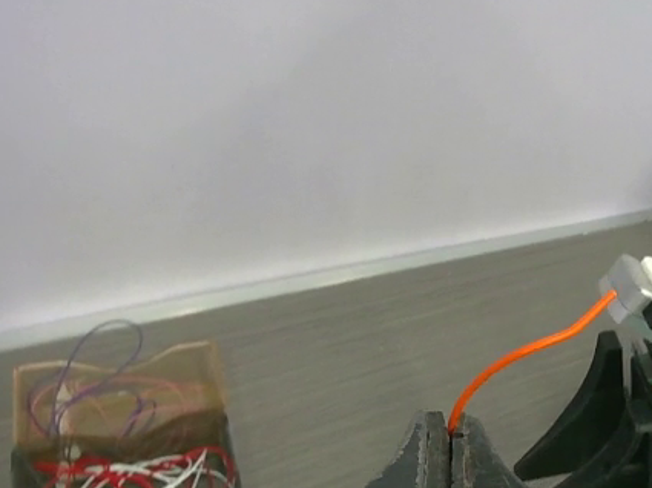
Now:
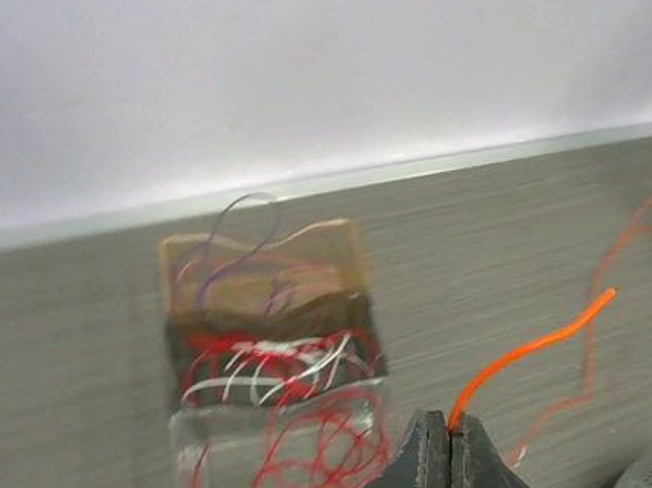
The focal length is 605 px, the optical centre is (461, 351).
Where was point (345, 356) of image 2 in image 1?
[206, 471]
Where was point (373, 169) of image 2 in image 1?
[244, 288]
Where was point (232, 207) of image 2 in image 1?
[94, 333]
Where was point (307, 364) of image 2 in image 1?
[164, 482]
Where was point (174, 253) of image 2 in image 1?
[29, 381]
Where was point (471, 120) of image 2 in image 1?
[337, 241]
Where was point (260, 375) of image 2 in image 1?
out of view
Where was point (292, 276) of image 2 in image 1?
[155, 395]
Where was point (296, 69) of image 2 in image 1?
[160, 204]
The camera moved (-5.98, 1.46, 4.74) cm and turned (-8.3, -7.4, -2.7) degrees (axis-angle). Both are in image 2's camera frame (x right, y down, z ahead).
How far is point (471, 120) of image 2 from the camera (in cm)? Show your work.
Match in image 1: (337, 241)
Lens distortion: small
With the camera's turn undone = (337, 241) rotated by (8.3, 7.4, 2.7) degrees = (421, 146)
Shift in x = 421 - 471 = -50 px
Pixels from centre = 421 - 461 = -40 px
Depth = (focal length * move right - pixels from centre * move ahead) / shift = (605 * (-5.98) - (-40) * 4.74) / (-50) = (-3617.9 - (-189.6)) / (-50) = -3428.3 / (-50) = 68.6 cm
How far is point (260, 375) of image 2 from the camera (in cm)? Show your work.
Match in image 1: out of view, so can't triangulate
Depth by eye ≈ 46.7 cm
